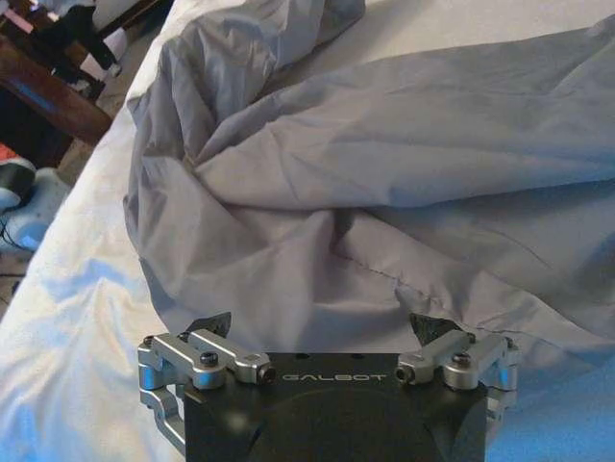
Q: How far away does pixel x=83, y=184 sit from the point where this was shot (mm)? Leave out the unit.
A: 659
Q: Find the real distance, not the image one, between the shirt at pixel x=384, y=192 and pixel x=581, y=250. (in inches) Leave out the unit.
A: 4.3
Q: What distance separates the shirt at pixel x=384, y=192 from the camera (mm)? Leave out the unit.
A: 246
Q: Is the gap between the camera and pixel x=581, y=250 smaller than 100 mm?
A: no
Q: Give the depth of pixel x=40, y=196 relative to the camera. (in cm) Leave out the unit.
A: 219.0
